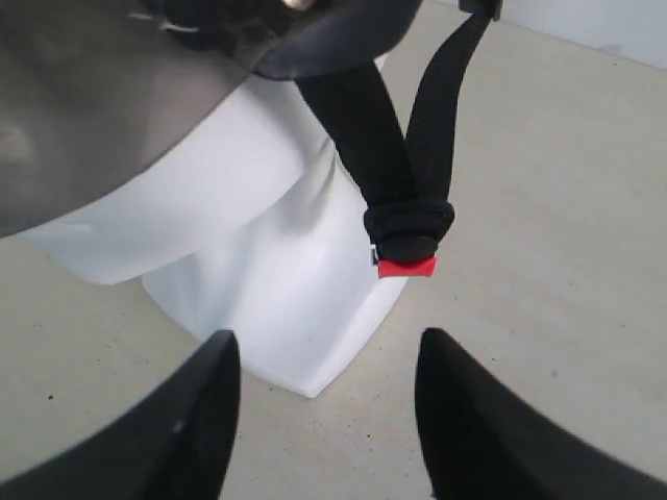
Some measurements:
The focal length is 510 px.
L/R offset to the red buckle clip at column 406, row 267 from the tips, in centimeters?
right: 3.0
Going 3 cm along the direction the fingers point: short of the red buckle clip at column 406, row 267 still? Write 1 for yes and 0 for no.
1
